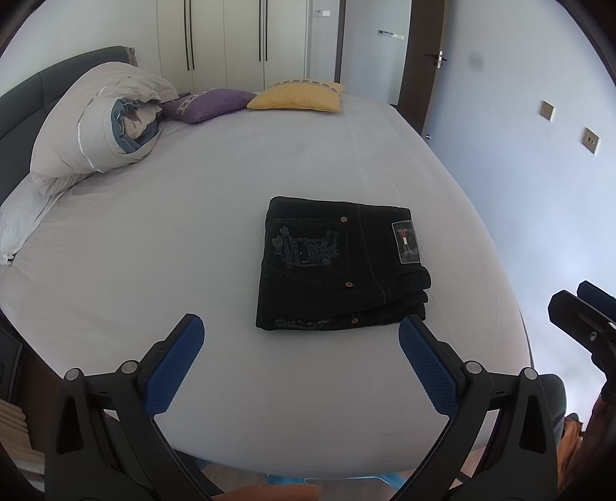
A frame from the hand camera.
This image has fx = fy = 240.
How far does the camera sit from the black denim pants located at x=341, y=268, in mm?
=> about 350 millimeters
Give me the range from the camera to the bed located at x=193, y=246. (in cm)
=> about 39.9 centimeters
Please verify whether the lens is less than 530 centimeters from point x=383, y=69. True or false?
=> true
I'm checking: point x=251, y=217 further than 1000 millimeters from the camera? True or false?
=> false
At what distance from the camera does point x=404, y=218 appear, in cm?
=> about 39.5 centimeters
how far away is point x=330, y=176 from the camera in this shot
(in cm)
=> about 55.6 centimeters
